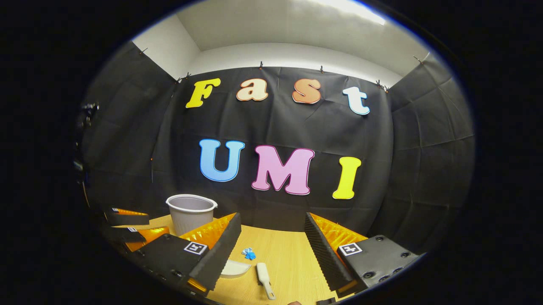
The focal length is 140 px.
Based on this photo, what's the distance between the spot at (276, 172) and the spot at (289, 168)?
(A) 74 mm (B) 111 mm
A
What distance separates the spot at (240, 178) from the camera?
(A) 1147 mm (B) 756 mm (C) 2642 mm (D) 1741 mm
B
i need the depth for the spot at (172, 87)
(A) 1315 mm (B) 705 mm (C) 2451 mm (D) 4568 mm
B
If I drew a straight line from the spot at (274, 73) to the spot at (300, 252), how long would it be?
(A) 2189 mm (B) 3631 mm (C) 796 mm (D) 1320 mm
D
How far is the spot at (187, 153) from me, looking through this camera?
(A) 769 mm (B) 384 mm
A
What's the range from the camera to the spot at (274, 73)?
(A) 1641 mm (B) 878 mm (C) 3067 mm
B
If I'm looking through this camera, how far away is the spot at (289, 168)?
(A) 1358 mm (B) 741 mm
B
